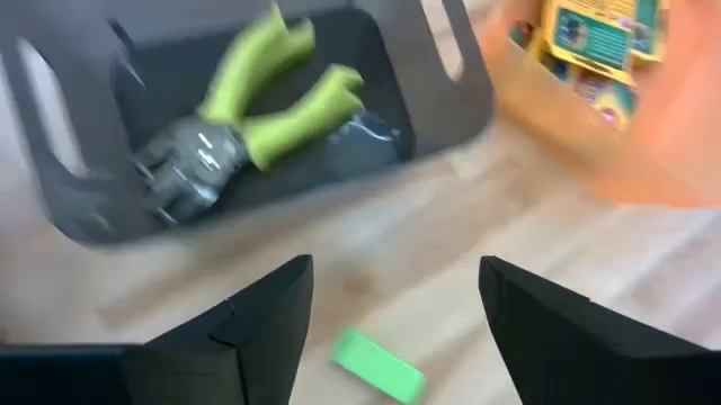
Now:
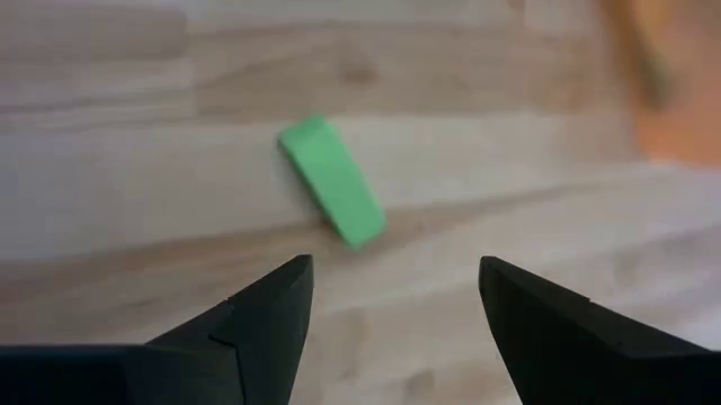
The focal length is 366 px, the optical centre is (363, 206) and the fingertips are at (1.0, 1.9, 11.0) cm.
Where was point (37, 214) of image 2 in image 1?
out of view
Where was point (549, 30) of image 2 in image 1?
[479, 170]
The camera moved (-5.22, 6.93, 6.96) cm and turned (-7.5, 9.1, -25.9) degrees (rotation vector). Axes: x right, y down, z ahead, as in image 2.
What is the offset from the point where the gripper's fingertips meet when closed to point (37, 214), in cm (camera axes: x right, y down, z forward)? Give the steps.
Same point in image 1: out of view, so can't triangulate
Depth by eye ≈ 13.3 cm
Right of the camera ≈ -12.0 cm
Down from the camera ≈ 0.3 cm
From the fingertips = (right, down, depth) − fingertips = (-12.0, 0.3, 13.3) − (1.0, 1.9, 11.0) = (-13.0, -1.6, 2.3) cm
Between the fingers? no
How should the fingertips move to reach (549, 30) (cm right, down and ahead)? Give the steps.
Same point in image 1: (479, 170)
Lens distortion: small
Corrected for the turn = (479, 170) rotated by (7.5, -9.1, 25.9) degrees = (435, 165)
Parallax in y = 165 − 30 = 135 px
Pixels from centre = 165 − 206 = -41 px
Depth = (focal length × move down − pixels from centre × move ahead) ÷ parallax = (366 × 6.93 − (-41) × 6.96) ÷ 135 = (2536.38 − (-285.36)) ÷ 135 = 2821.74 ÷ 135 = 20.9 cm
Right of the camera = (x − centre x) × depth ÷ focal length = (549 − 363) × 20.9 ÷ 366 = 10.6 cm
Down from the camera = (y − centre y) × depth ÷ focal length = (30 − 206) × 20.9 ÷ 366 = -10.1 cm
From the fingertips = (right, down, depth) − fingertips = (10.6, -10.1, 20.9) − (1.0, 1.9, 11.0) = (9.6, -12.0, 9.9) cm
Between the fingers? no
